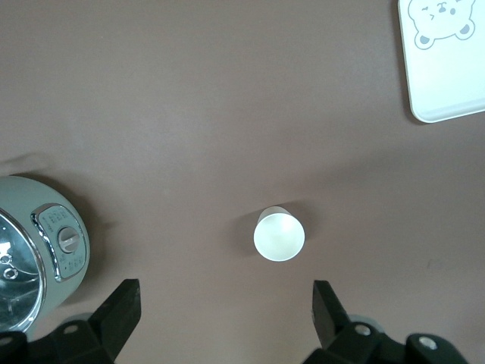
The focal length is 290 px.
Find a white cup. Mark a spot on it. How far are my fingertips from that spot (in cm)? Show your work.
Where the fingertips would meet: pixel (226, 296), depth ~ 16.4 cm
White cup: pixel (278, 233), depth ~ 44.4 cm
Forward = object depth - fingertip depth = 44.4 - 16.4 = 28.0 cm
Right of the fingertips ~ 6.1 cm
Down from the fingertips ~ 1.0 cm
Straight-line distance = sqrt(forward**2 + right**2 + down**2) = sqrt(28.0**2 + 6.1**2 + 1.0**2) = 28.7 cm
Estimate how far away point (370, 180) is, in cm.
51.0
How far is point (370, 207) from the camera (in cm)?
51.9
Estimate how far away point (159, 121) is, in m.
0.50
